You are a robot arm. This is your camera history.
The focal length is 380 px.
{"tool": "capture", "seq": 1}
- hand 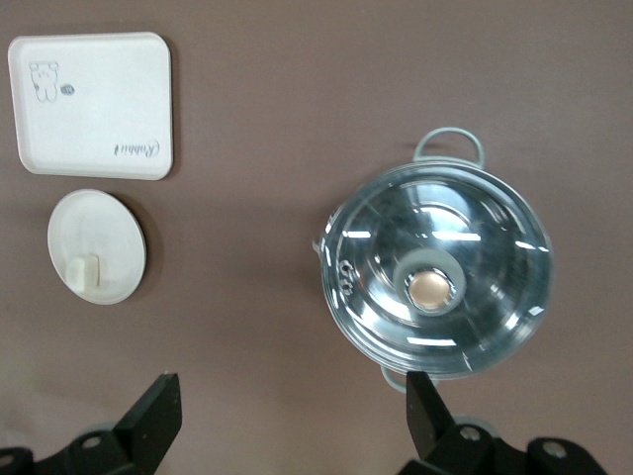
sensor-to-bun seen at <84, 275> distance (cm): 67.2
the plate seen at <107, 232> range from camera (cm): 66.3
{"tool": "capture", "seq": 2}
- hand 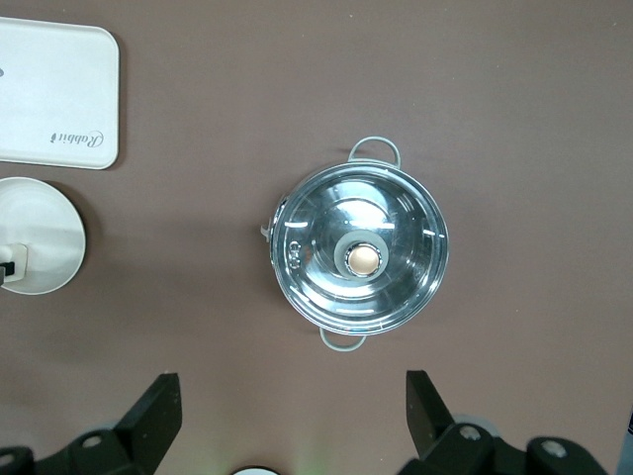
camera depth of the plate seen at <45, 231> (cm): 65.0
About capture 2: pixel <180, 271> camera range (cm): 66.4
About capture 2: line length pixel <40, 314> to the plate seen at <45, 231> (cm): 15.2
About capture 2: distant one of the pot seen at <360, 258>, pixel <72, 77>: pixel <72, 77>
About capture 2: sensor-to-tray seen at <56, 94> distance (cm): 61.7
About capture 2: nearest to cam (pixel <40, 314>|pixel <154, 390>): pixel <154, 390>
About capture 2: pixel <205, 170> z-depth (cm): 63.7
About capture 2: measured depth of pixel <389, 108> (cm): 62.0
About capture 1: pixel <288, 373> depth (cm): 62.7
